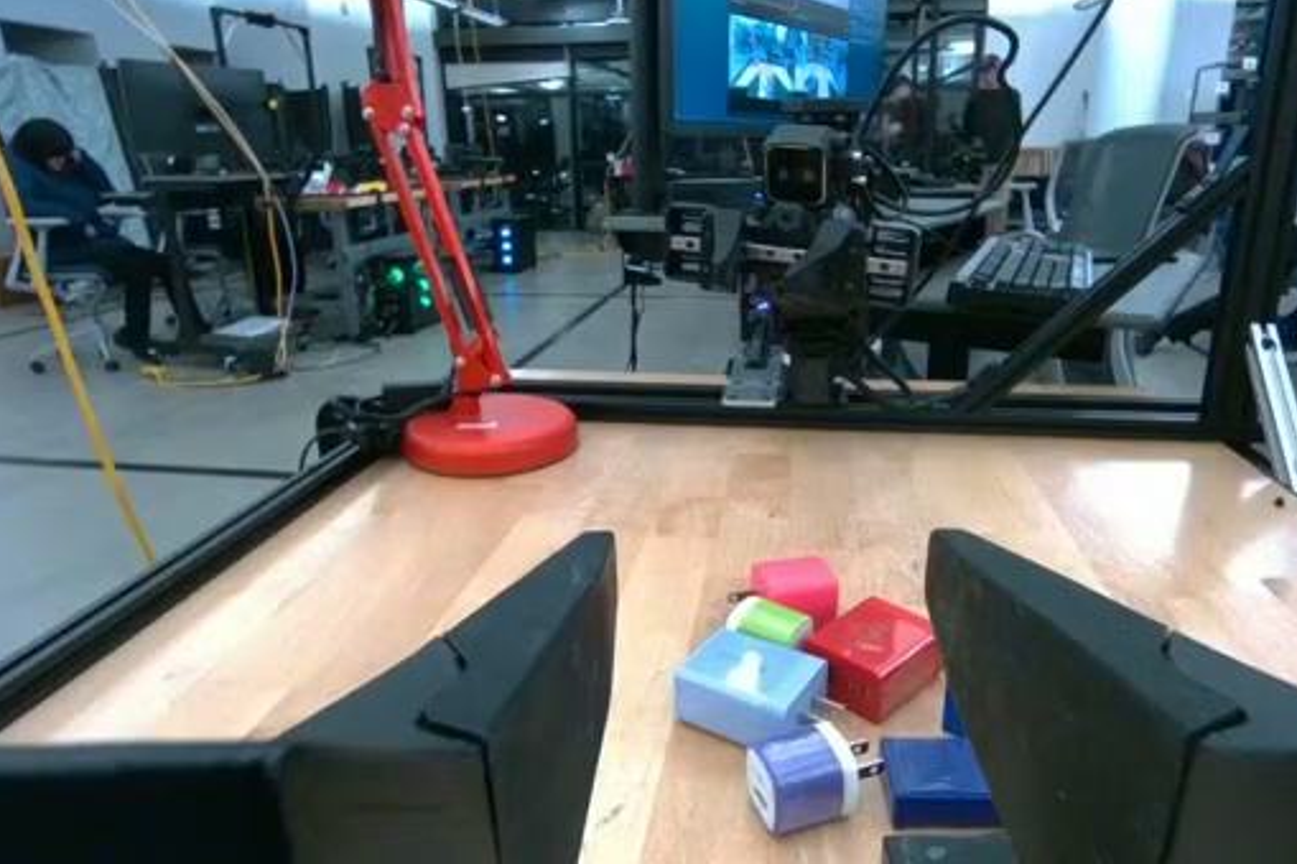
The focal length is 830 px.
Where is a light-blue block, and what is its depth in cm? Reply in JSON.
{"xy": [747, 686], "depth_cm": 35.5}
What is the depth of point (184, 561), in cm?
49.1
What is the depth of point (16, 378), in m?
3.999
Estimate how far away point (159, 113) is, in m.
3.801
